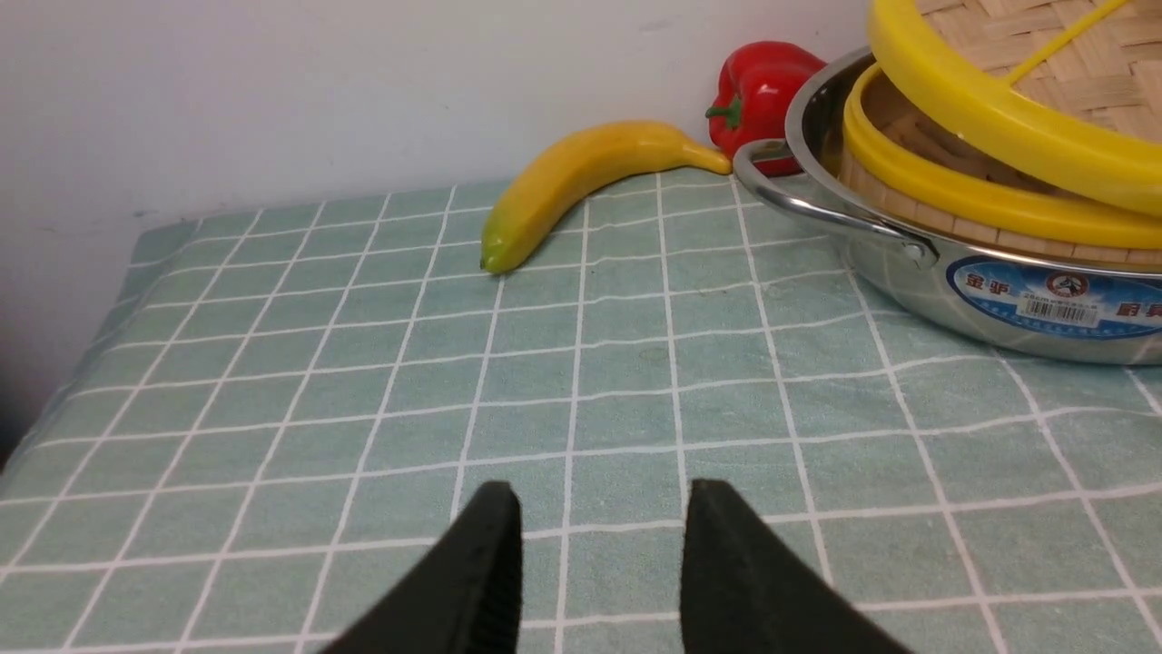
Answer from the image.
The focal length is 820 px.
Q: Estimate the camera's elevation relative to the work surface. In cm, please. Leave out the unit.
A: 24.6
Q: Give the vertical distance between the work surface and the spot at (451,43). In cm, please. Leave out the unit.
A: 9.3
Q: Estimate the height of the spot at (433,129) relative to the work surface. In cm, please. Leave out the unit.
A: 3.8
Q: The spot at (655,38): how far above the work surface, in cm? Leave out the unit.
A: 7.8
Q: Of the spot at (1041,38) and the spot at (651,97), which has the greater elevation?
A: spot at (1041,38)
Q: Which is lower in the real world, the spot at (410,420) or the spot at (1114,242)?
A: spot at (410,420)
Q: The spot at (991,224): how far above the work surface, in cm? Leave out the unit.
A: 7.4
